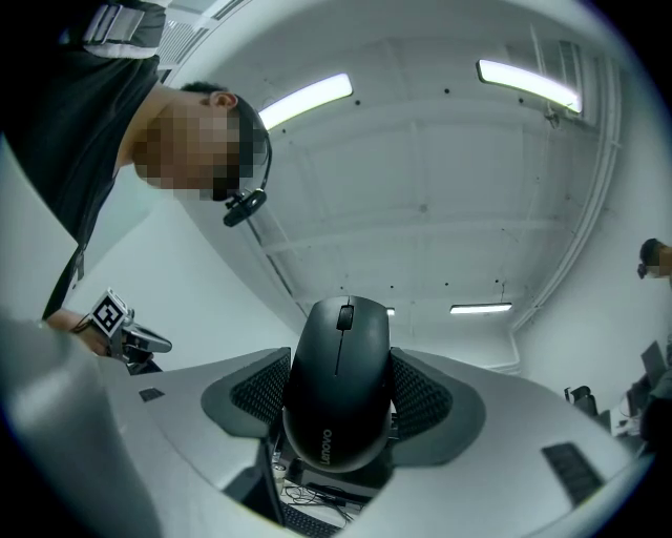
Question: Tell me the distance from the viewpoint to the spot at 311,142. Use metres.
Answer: ~1.73 meters.

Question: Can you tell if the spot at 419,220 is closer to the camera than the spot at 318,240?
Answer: Yep.

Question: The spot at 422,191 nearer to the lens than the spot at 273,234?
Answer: Yep.

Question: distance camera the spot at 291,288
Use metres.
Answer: ~3.85 meters.

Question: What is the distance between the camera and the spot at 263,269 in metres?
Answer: ~3.04 meters.

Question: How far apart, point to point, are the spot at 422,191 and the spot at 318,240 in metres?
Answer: ~1.72 meters.

